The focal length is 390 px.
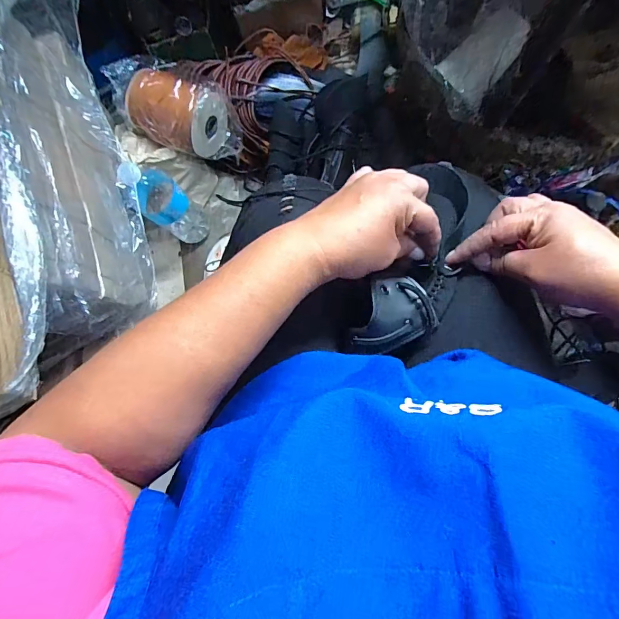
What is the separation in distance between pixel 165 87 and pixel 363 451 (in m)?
0.682

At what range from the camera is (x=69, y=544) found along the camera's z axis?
169 mm

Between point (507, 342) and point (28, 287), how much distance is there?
0.438m

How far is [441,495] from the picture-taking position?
0.153m

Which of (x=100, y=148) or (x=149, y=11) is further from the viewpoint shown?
(x=149, y=11)

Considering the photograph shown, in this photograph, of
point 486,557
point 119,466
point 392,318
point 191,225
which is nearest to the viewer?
point 486,557

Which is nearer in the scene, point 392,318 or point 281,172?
point 392,318

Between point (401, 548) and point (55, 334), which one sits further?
point (55, 334)

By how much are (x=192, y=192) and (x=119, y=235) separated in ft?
0.875

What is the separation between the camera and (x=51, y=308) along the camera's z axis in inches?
14.89

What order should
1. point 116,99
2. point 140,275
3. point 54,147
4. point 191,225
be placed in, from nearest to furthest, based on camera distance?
point 54,147
point 140,275
point 116,99
point 191,225

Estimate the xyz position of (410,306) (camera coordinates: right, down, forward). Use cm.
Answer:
(8.3, -0.3, 32.2)

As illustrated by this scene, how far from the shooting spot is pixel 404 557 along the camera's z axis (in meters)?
0.151

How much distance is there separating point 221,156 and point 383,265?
1.781 ft

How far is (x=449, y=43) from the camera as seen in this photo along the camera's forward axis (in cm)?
45.0

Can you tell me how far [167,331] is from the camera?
22.6 centimetres

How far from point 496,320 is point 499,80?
0.281 metres

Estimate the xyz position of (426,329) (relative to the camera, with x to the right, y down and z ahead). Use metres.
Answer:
(0.098, 0.017, 0.325)

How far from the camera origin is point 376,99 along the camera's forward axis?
0.671 m

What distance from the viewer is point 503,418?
0.157 meters

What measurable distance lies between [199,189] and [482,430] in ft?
2.446

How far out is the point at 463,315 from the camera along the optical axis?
1.069 ft

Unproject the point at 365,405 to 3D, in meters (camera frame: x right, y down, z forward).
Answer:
(0.026, 0.044, 0.177)
